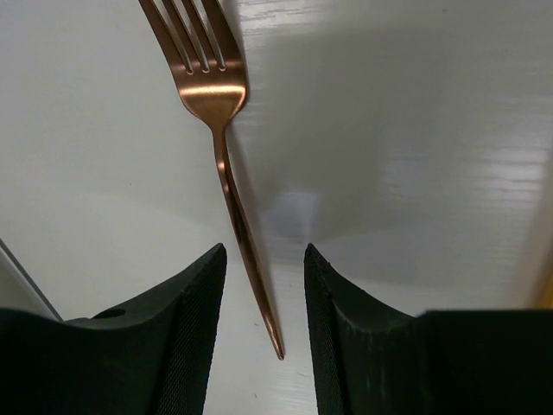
jaw tip to the copper-coloured fork at (x=212, y=82) distance - 71 mm
